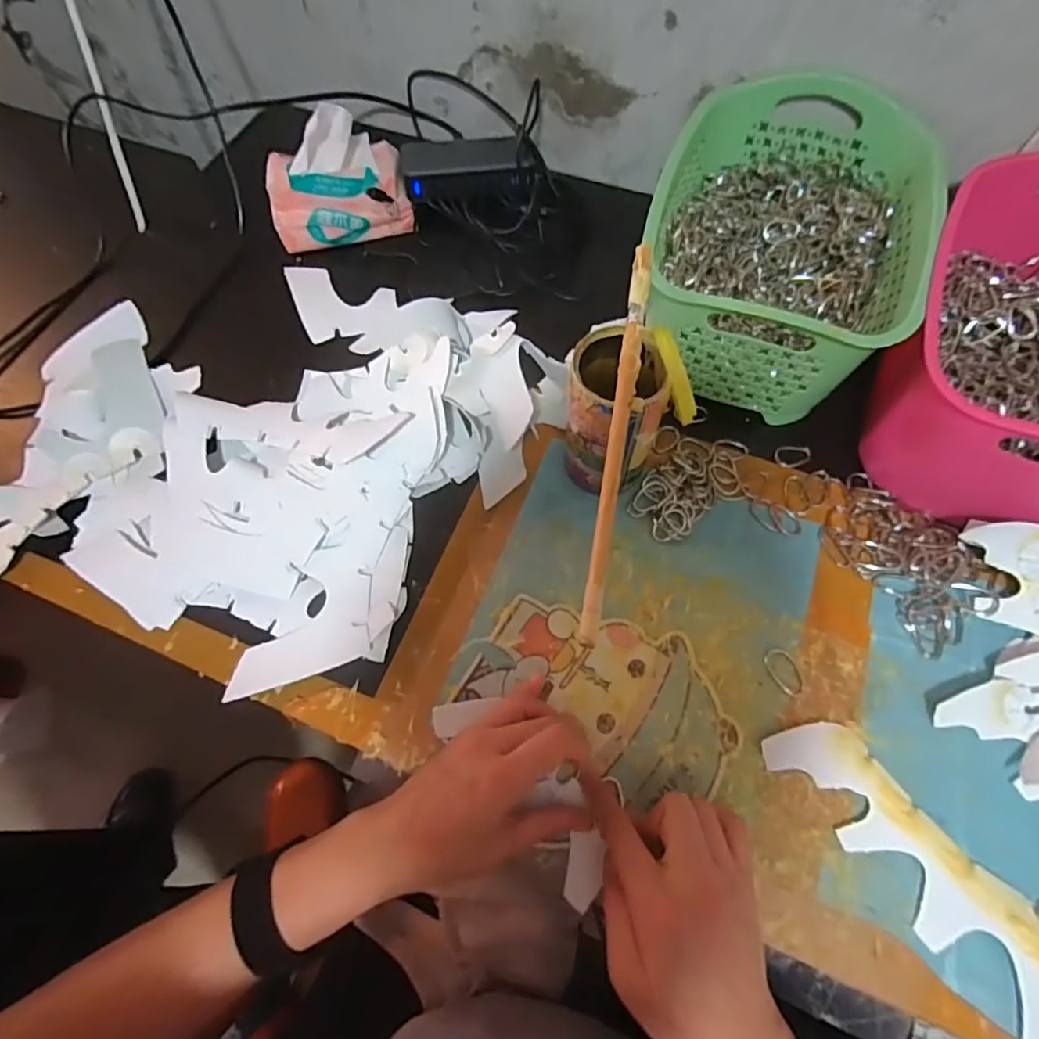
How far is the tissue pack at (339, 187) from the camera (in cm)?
54.8
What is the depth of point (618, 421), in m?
0.319
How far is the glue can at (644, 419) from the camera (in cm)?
39.3
